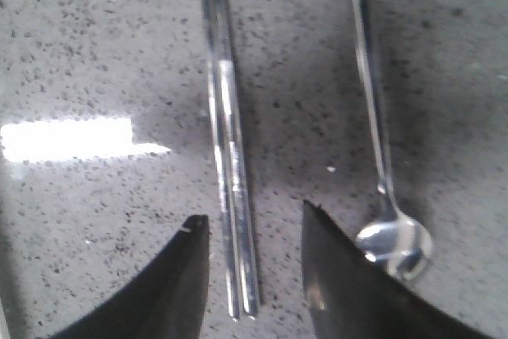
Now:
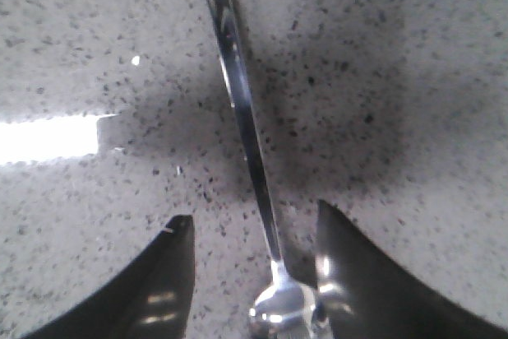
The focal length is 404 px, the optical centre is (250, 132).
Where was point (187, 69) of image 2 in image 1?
[316, 7]
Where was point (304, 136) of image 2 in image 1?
[417, 78]
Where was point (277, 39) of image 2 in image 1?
out of view
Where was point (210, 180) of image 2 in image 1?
[325, 115]
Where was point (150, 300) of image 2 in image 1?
on the gripper
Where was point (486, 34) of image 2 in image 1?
out of view
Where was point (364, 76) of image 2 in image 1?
[479, 22]
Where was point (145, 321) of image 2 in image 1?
on the gripper
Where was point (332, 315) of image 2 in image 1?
on the gripper
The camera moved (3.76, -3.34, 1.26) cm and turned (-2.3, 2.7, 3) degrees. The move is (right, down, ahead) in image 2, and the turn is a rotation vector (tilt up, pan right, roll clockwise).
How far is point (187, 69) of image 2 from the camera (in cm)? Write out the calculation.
In image 1: (316, 7)
Lens distortion: small
Without the rotation = (316, 7) rotated by (2.3, -2.7, -3) degrees = (290, -13)
Shift in x = 290 − 187 = 103 px
Pixels from centre = 290 − 250 = 40 px
Depth = (focal length × move right − pixels from centre × move ahead) ÷ shift = (404 × 3.76 − 40 × 1.26) ÷ 103 = (1519.04 − 50.4) ÷ 103 = 1468.64 ÷ 103 = 14.3 cm
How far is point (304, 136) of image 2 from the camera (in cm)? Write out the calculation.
In image 1: (417, 78)
Lens distortion: small
Without the rotation = (417, 78) rotated by (2.3, -2.7, -3) degrees = (393, 54)
Shift in x = 393 − 304 = 89 px
Pixels from centre = 393 − 250 = 143 px
Depth = (focal length × move right − pixels from centre × move ahead) ÷ shift = (404 × 3.76 − 143 × 1.26) ÷ 89 = (1519.04 − 180.18) ÷ 89 = 1338.86 ÷ 89 = 15.0 cm
